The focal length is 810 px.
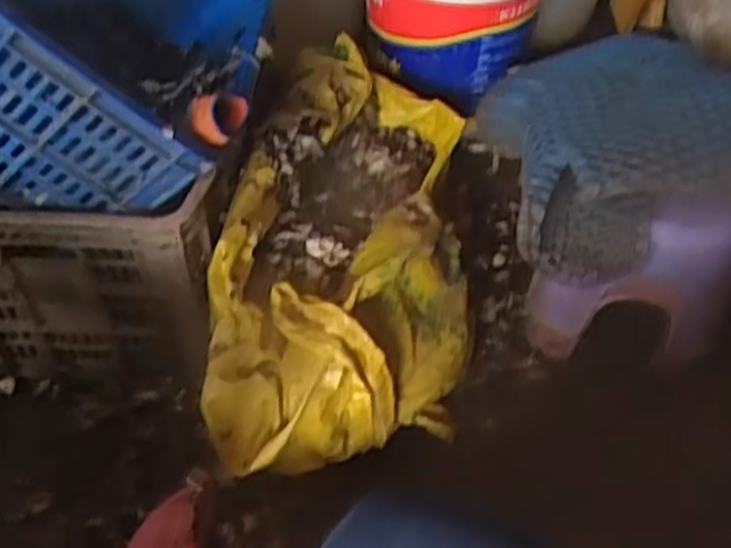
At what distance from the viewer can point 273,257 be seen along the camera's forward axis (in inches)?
36.23

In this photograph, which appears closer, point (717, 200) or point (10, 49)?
point (10, 49)

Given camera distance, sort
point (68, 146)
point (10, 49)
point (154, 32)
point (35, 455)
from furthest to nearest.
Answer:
point (154, 32) → point (35, 455) → point (68, 146) → point (10, 49)

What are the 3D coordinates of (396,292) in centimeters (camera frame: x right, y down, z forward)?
(3.6, 2.1, 93.8)

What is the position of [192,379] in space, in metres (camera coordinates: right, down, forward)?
(-0.217, 0.133, 1.007)

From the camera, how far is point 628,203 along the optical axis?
83.7cm

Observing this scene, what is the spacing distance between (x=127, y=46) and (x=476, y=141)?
503 millimetres

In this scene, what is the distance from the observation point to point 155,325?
3.107 ft

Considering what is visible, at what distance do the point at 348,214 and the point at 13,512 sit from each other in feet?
1.754

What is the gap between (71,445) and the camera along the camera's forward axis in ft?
3.192

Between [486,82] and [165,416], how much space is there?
2.291 ft

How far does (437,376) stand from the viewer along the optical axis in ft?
3.137

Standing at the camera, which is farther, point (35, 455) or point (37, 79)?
point (35, 455)

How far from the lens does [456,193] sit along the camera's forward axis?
4.032 ft

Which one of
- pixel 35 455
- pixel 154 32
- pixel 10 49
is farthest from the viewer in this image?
pixel 154 32

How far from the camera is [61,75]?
71.3 cm

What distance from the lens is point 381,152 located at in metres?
1.136

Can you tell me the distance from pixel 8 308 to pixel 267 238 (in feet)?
1.056

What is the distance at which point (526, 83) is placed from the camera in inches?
34.30

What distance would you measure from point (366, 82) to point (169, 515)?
0.611 metres

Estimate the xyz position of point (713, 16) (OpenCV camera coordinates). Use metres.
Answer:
(0.550, -0.407, 1.287)

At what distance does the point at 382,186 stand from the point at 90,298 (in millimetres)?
443

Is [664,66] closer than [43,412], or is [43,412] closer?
[664,66]
